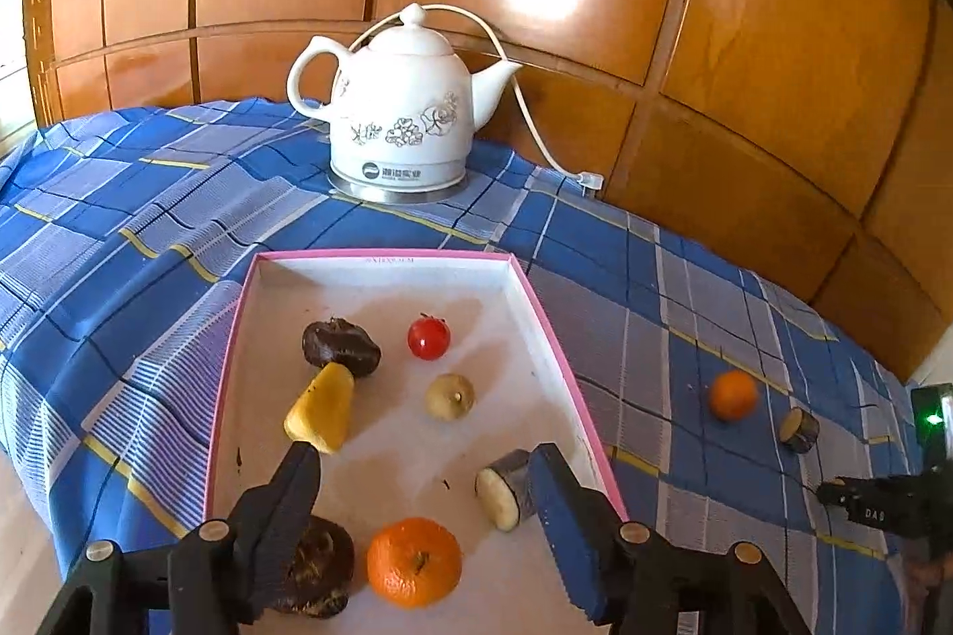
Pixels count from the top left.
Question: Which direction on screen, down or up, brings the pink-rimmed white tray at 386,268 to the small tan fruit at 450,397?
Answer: down

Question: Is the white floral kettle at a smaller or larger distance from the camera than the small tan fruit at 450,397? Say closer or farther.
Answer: farther

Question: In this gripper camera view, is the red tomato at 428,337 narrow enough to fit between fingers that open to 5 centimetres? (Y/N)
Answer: Y

